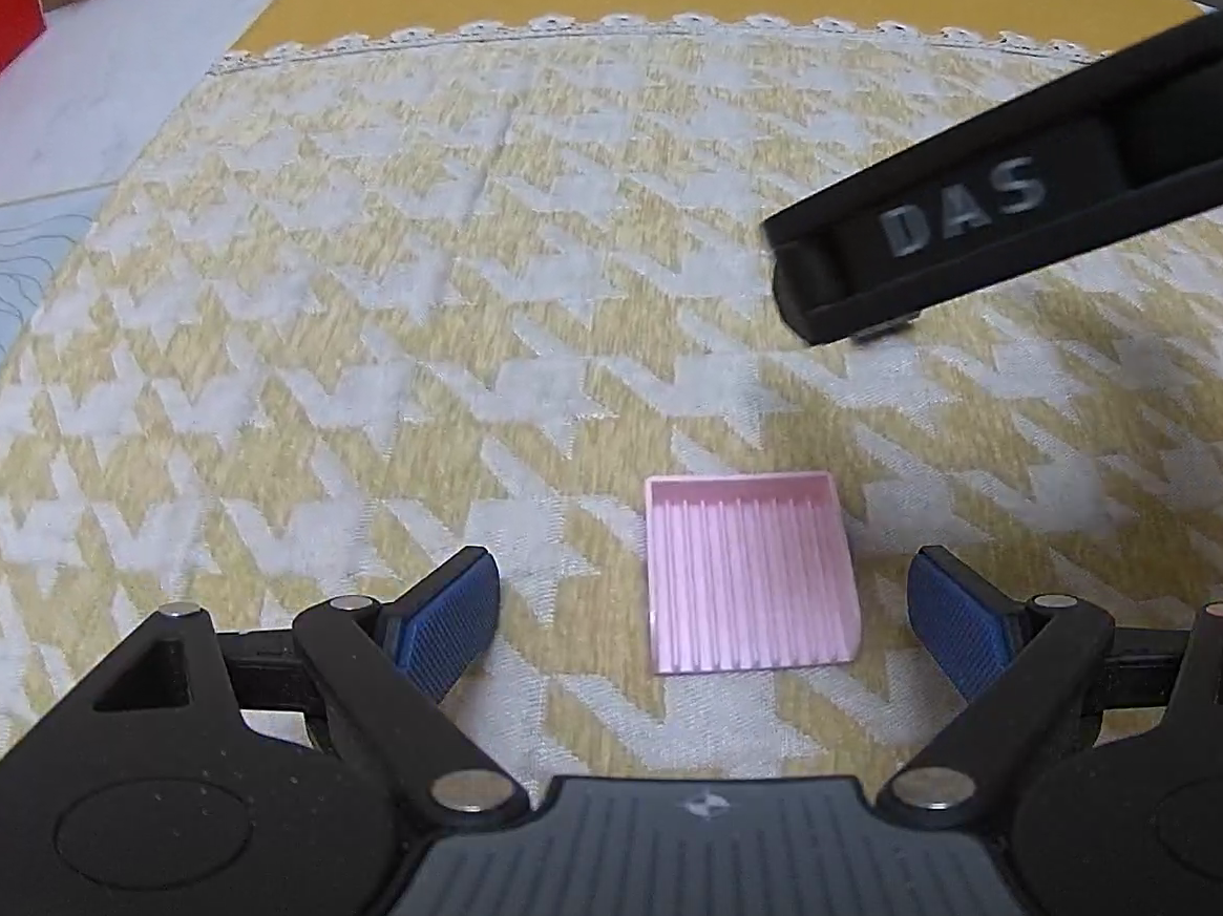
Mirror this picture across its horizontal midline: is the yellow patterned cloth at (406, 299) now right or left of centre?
left
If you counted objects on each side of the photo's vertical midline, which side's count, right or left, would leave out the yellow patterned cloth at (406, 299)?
right
